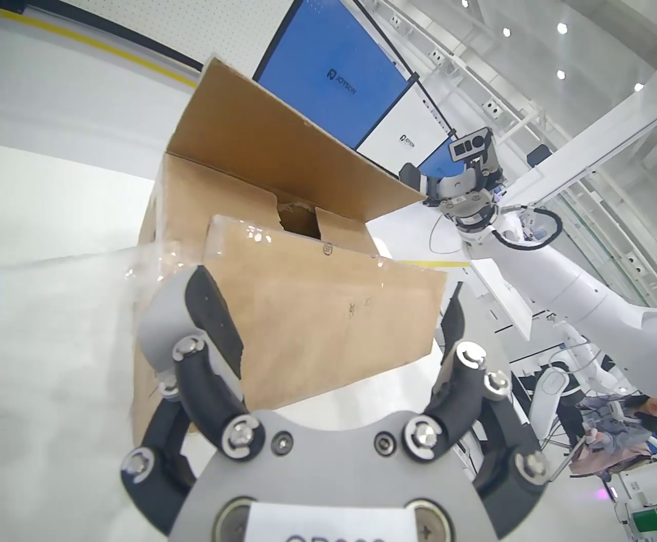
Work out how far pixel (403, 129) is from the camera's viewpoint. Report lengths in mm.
3076 mm

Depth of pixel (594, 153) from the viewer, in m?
4.766 m

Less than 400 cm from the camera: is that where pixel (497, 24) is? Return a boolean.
false

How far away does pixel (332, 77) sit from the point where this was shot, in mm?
2190 mm

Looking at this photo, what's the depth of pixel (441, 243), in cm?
388.5 cm

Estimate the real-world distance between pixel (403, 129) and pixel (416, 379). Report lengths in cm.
333.1 cm

